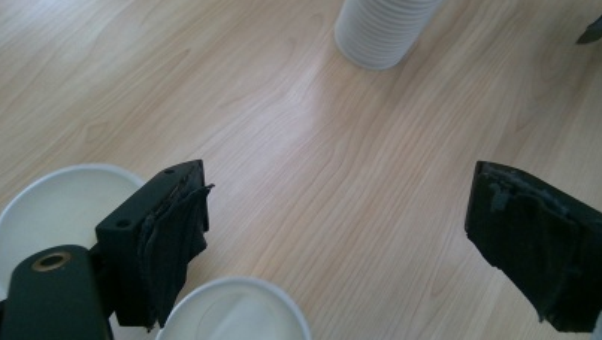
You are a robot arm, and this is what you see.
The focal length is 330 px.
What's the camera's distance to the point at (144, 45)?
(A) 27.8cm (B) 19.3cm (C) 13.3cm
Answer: A
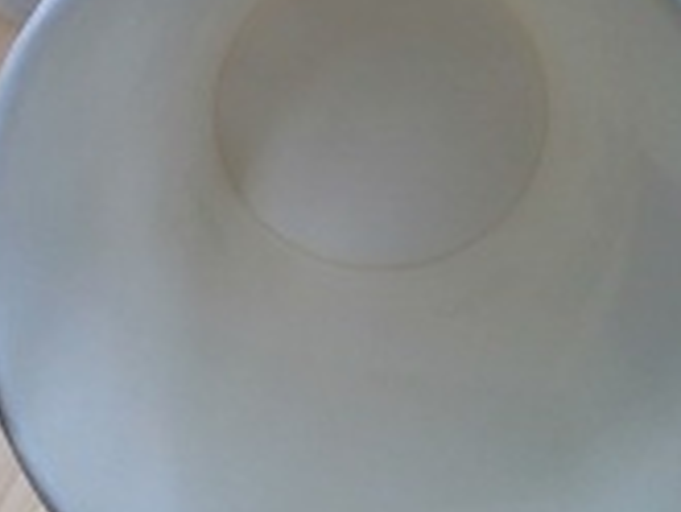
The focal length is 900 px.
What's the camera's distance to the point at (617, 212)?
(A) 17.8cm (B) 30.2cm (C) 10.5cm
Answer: C
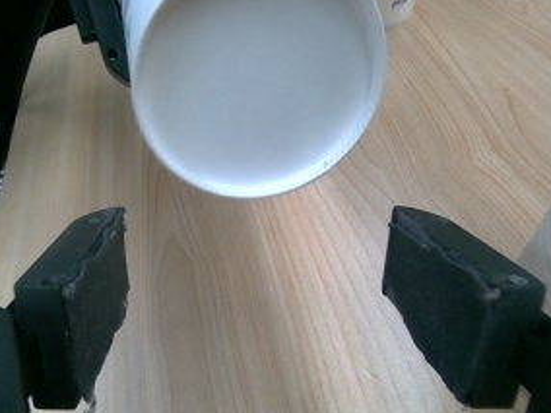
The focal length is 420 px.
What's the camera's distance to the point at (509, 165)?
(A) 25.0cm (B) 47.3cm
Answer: A
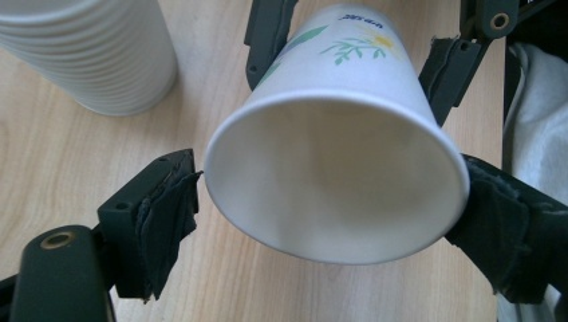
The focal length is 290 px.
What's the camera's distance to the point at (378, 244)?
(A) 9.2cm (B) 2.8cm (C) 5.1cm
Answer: A
